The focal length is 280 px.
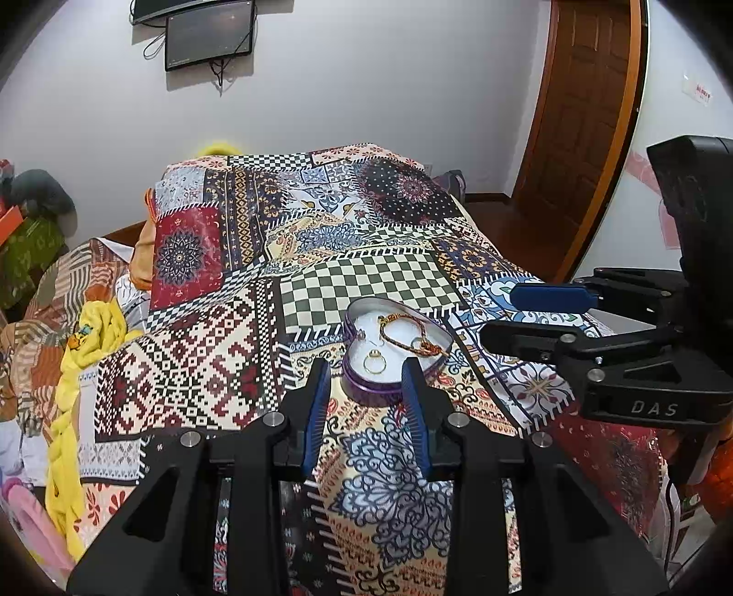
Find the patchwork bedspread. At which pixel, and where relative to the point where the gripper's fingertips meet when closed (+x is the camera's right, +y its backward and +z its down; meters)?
(366, 274), offset (-0.001, -0.200, -0.059)

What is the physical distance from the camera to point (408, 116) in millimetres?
1338

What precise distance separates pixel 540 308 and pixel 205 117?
1.420 m

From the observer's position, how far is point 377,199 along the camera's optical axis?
0.662 m

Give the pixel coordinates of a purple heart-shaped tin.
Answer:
[366, 390]

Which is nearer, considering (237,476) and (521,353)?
(237,476)

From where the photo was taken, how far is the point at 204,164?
565 millimetres

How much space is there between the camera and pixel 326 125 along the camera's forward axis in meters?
1.228

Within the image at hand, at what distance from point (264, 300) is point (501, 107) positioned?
2018 mm

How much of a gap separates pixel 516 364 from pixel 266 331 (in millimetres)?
256

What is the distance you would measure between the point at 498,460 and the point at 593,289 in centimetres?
13.7

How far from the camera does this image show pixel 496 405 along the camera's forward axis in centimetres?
21.9

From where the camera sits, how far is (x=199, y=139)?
3.263ft

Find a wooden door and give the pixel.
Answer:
(582, 114)

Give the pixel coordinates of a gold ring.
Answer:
(374,361)

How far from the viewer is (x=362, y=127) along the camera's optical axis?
51.30 inches

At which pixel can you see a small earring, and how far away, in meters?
(363,336), 0.242 meters

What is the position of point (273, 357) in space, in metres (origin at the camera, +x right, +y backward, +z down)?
(-0.086, -0.242, 0.056)

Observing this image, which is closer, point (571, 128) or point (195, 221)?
point (195, 221)

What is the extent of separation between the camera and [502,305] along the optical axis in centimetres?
32.4

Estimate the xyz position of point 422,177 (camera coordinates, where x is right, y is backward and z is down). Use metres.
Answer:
(0.156, -0.746, -0.336)

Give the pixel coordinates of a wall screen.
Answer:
(209, 32)

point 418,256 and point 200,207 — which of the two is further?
point 200,207
